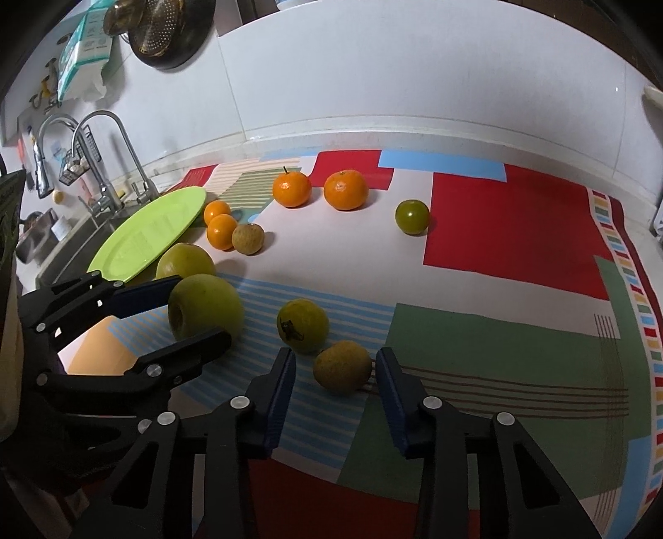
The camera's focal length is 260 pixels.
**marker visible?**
Nope

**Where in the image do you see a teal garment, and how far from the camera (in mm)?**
Not in the image

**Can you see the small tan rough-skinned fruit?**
Yep

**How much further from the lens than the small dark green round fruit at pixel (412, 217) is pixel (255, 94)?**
111 millimeters

